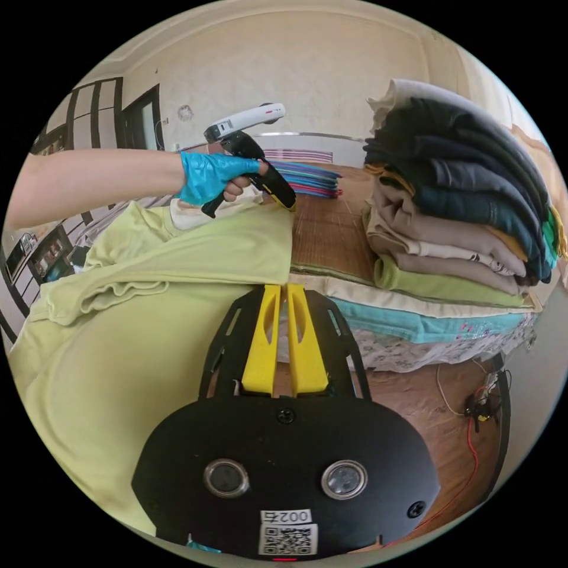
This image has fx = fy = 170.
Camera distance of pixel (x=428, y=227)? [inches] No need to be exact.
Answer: 7 in
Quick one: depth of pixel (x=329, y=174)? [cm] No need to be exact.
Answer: 46 cm
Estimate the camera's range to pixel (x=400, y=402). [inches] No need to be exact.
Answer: 20 in
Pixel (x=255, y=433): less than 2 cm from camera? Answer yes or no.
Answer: no
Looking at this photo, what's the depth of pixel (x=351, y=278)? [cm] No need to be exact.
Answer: 25 cm
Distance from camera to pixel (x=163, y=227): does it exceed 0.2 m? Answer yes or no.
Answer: yes
